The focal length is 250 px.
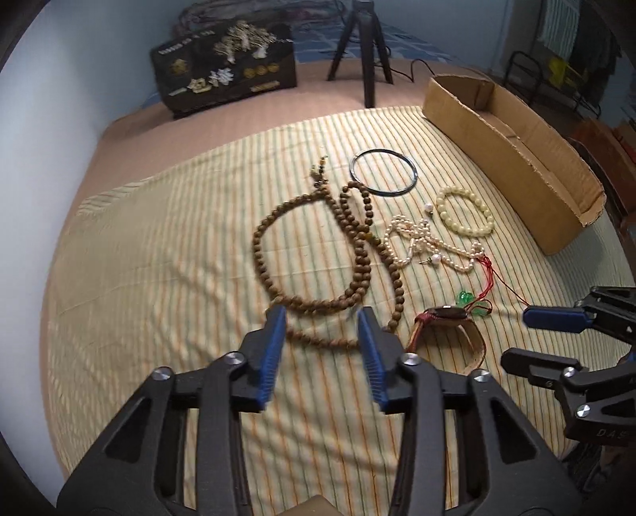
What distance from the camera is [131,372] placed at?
147mm

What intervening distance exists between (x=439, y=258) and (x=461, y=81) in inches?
11.26

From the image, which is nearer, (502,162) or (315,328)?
(315,328)

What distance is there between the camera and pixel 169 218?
22.1cm

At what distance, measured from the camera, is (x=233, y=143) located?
270 mm

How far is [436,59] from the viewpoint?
48.7 centimetres

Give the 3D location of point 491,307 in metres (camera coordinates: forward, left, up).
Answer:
(0.156, -0.138, -0.045)

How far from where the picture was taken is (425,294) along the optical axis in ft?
0.563

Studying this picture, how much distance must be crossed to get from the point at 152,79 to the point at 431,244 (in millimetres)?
914

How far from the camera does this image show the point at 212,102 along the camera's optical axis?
33.1cm

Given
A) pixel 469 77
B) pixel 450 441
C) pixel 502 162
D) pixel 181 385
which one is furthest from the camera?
pixel 469 77

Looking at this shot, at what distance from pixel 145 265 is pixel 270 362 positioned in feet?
0.627

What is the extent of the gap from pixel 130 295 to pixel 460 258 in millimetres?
303

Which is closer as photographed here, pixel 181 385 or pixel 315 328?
pixel 181 385

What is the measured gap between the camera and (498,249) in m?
0.183

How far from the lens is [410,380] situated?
6.8 cm

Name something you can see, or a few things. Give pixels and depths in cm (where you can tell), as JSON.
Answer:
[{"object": "tripod", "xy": [367, 47], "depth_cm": 25.2}, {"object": "black printed bag", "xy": [223, 72], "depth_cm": 29.4}, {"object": "open cardboard box", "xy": [512, 147], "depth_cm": 16.2}, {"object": "pale bead bracelet", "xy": [464, 216]}, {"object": "red-strap watch", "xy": [448, 329], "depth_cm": 15.7}, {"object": "pearl strand", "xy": [429, 246]}]

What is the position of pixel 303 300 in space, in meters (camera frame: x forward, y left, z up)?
(0.173, 0.011, -0.036)
